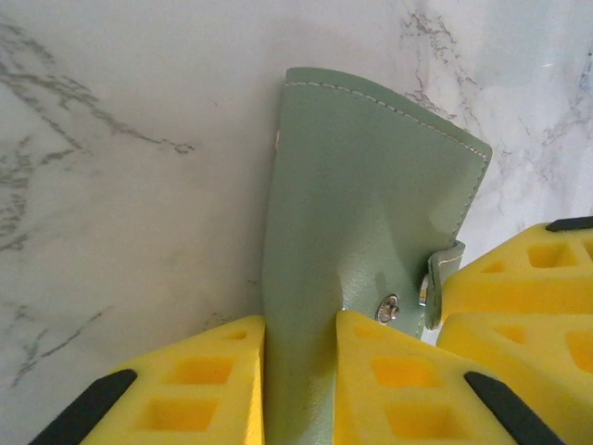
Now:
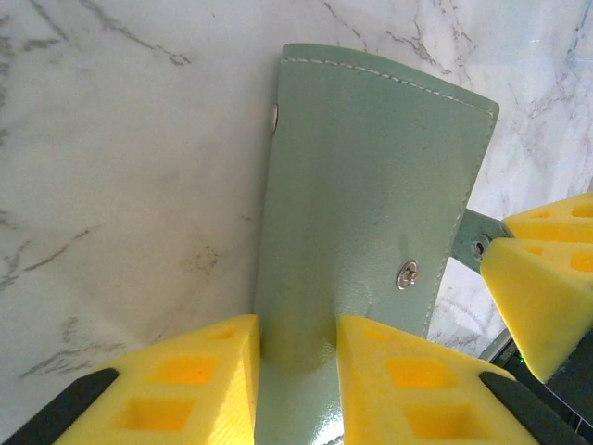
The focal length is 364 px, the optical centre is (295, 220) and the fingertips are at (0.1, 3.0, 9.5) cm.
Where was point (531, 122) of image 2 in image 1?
[545, 150]
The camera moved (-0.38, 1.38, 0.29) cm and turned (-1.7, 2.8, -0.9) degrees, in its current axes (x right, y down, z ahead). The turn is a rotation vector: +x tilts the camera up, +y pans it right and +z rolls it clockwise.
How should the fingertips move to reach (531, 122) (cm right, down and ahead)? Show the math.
Match in image 1: (545, 150)
Lens distortion: small
Corrected for the turn = (545, 150) rotated by (1.7, -2.8, 0.9) degrees = (522, 145)
Parallax in y = 145 - 122 = 23 px
Pixels from centre = 145 - 220 = -75 px
Depth = (focal length · move down - pixels from centre · move ahead) / parallax = (364 · 1.38 - (-75) · 0.29) / 23 = (502.32 - (-21.75)) / 23 = 524.07 / 23 = 22.8 cm
Right of the camera ≈ 15.0 cm
Down from the camera ≈ -6.2 cm
From the fingertips = (right, down, depth) - fingertips = (15.0, -6.2, 22.8) - (0.1, 3.0, 9.5) = (14.9, -9.2, 13.3) cm
Between the fingers? no
